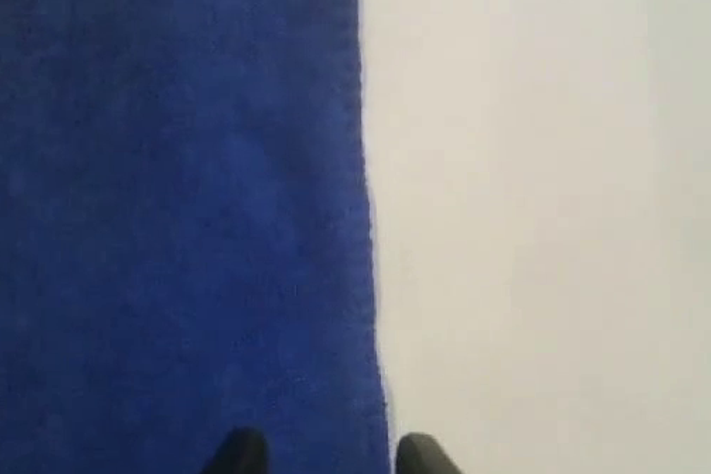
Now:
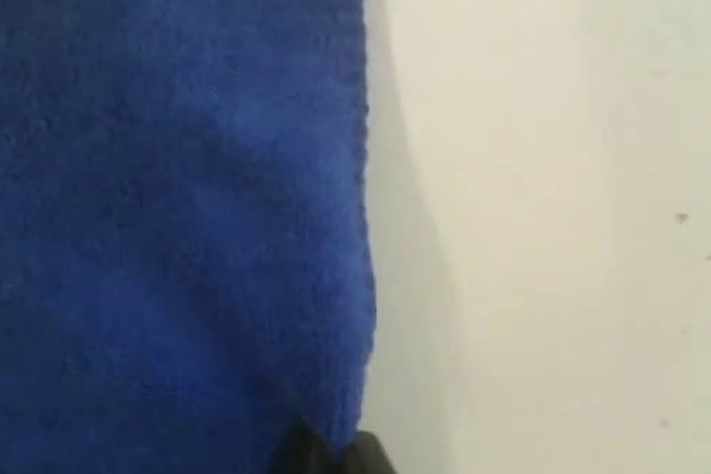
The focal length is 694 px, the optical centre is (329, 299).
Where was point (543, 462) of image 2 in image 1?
[697, 391]
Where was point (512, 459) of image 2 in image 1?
[672, 387]
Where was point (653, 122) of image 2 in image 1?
out of view
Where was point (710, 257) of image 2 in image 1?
out of view
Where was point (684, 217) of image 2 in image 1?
out of view
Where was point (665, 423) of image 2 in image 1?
out of view
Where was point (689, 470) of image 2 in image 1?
out of view
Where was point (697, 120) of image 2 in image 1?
out of view
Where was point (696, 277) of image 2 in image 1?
out of view
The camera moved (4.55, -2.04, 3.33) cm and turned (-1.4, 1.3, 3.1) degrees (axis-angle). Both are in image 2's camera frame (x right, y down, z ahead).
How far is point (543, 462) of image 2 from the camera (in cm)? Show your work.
In image 1: (697, 391)
Lens distortion: small
Corrected for the turn = (697, 391) rotated by (1.4, -1.3, -3.1) degrees = (680, 354)
Disparity in x = 680 - 543 = 137 px
Pixels from centre = 680 - 329 = 351 px
Depth = (focal length * move right - pixels from centre * move ahead) / disparity = (694 * 4.55 - 351 * 3.33) / 137 = (3157.7 - 1168.83) / 137 = 1988.87 / 137 = 14.5 cm
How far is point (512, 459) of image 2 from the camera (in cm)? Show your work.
In image 1: (672, 387)
Lens distortion: small
Corrected for the turn = (672, 387) rotated by (1.4, -1.3, -3.1) degrees = (656, 351)
Disparity in x = 656 - 512 = 144 px
Pixels from centre = 656 - 329 = 327 px
Depth = (focal length * move right - pixels from centre * move ahead) / disparity = (694 * 4.55 - 327 * 3.33) / 144 = (3157.7 - 1088.91) / 144 = 2068.79 / 144 = 14.4 cm
